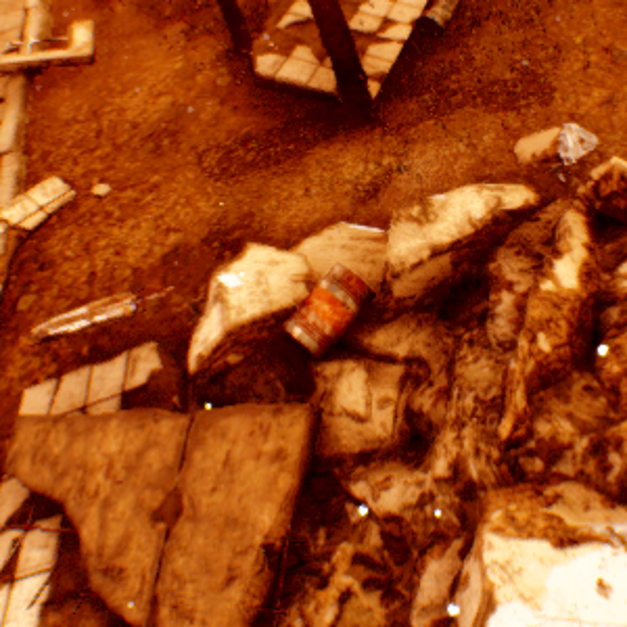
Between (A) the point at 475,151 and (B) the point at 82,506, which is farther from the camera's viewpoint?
(A) the point at 475,151

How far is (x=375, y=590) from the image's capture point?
6.35m

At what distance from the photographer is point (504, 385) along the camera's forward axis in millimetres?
5573

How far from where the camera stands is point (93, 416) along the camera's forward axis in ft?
25.5

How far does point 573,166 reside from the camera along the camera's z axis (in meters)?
8.45

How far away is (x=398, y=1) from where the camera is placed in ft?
37.7

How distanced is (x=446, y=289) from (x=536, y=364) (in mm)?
2036

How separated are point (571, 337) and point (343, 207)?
14.0 feet

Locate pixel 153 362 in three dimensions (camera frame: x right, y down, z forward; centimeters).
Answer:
(-176, 48, 824)

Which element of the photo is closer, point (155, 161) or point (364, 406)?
point (364, 406)

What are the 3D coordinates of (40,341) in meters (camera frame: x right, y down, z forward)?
(-2.96, 0.22, 8.15)

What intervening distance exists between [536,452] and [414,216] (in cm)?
256

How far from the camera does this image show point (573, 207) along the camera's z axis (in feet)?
21.6

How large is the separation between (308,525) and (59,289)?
549 centimetres

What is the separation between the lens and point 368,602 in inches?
249

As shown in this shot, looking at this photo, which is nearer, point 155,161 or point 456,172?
point 456,172

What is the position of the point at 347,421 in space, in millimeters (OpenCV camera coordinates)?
(394, 1015, 6977)

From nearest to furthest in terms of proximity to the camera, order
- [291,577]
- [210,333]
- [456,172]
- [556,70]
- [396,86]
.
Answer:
[291,577], [210,333], [456,172], [556,70], [396,86]

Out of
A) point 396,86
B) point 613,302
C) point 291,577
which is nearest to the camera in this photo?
point 613,302

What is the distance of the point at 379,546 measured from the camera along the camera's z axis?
648 centimetres

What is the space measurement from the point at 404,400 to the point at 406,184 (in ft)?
11.2

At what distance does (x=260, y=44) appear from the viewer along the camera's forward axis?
36.3ft

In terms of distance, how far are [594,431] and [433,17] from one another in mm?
8297
